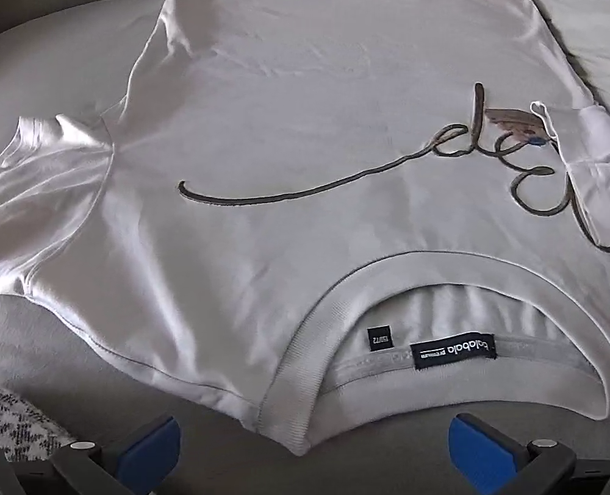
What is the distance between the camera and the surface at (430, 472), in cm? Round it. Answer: 17 cm
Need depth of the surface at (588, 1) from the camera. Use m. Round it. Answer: 0.43 m
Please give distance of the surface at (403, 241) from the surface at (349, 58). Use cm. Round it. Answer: 20 cm
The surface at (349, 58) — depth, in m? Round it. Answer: 0.35 m
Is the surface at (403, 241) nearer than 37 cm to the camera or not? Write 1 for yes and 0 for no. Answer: 1
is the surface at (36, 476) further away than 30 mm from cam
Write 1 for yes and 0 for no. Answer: 1
